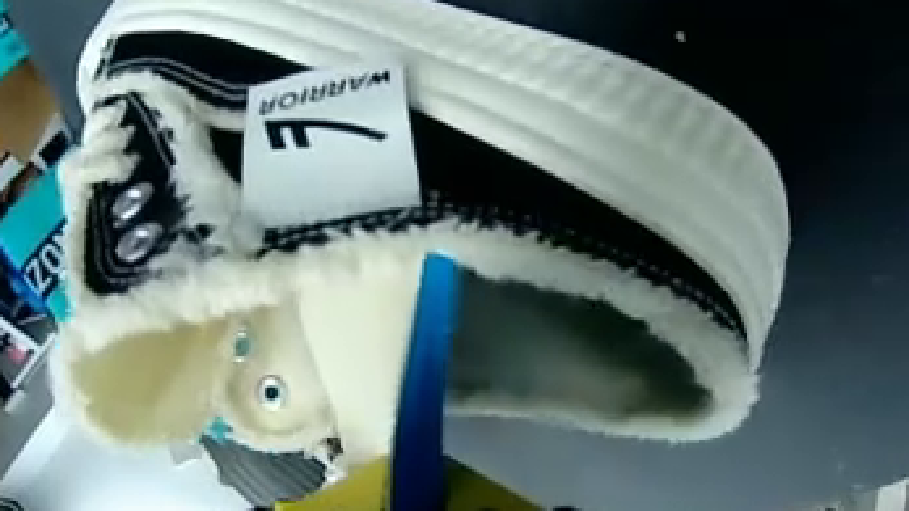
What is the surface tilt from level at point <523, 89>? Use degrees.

82

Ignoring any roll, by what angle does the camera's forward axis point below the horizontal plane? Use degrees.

27

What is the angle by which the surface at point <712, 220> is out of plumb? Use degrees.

12

